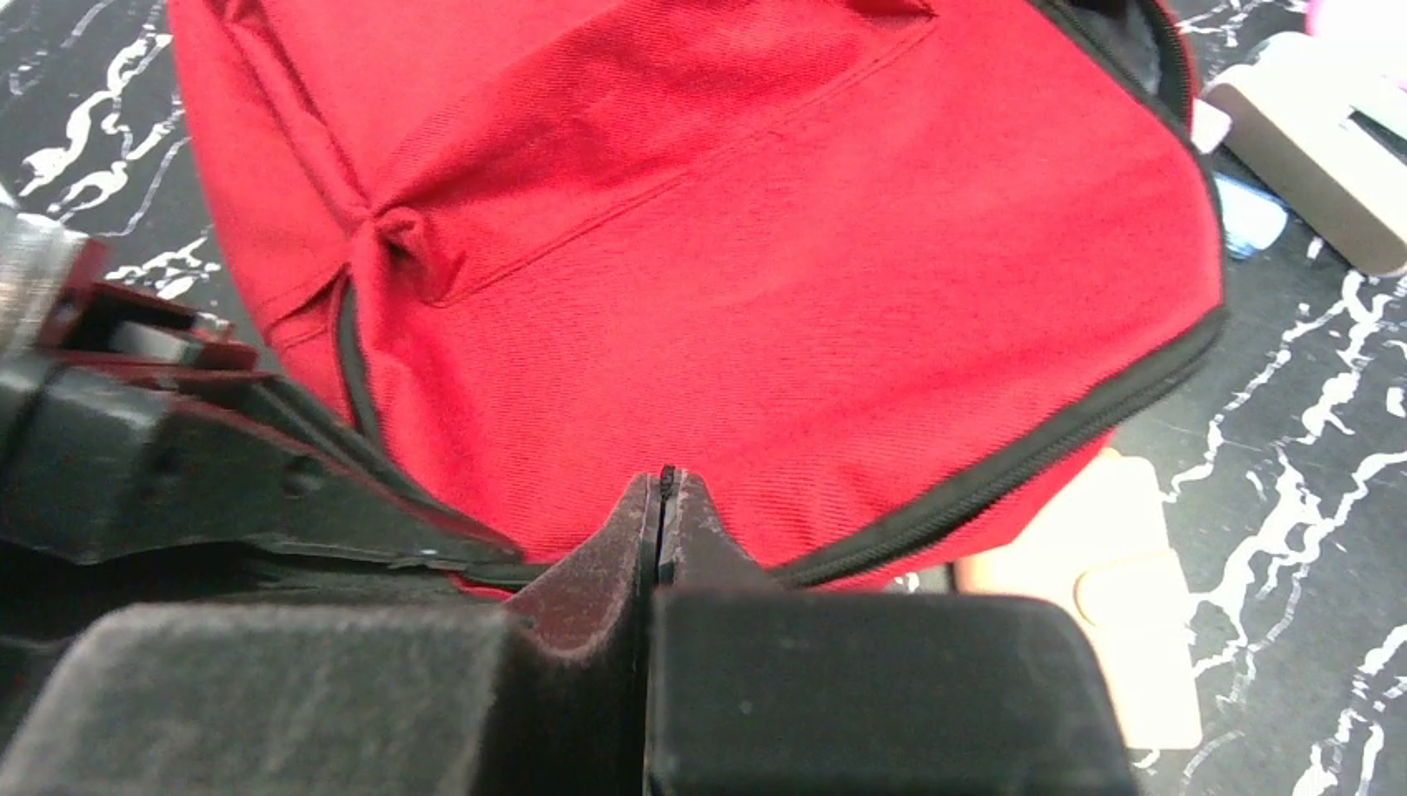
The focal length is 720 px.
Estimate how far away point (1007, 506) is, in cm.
18.7
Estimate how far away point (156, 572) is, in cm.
11.7
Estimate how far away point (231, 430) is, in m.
0.110
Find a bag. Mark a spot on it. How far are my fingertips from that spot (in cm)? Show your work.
Where the fingertips would meet: at (666, 490), depth ≈ 14.9 cm
Bag: at (778, 244), depth ≈ 25.7 cm
Forward = object depth − fingertip depth = 25.7 − 14.9 = 10.8 cm
Right of the fingertips ≈ 3.4 cm
Down from the fingertips ≈ -7.5 cm
Total distance = √(forward² + right² + down²) = √(10.8² + 3.4² + (-7.5)²) = 13.6 cm
